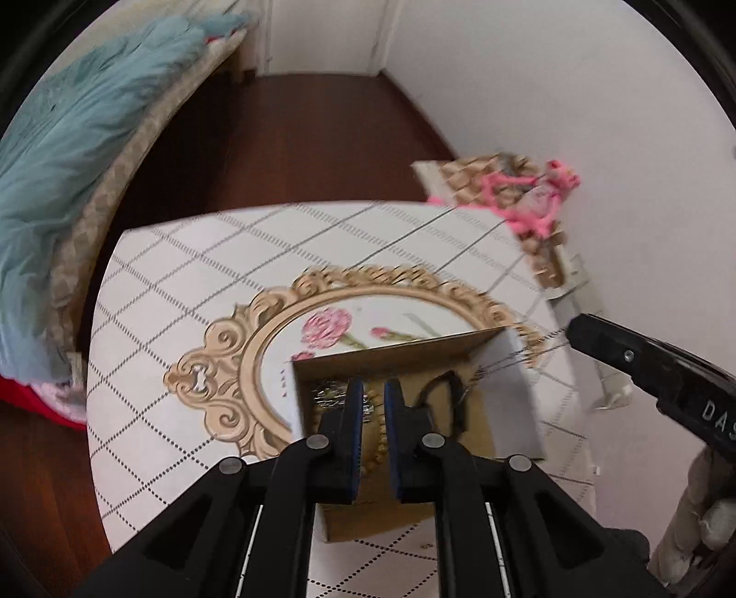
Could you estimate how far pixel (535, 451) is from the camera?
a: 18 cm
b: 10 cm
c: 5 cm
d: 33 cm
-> a
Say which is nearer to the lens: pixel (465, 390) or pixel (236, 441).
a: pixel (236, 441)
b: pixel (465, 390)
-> a
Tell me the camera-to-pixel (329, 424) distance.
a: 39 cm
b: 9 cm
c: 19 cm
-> b
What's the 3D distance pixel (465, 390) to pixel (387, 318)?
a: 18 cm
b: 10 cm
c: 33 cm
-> b
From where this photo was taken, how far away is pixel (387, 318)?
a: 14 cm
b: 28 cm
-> b
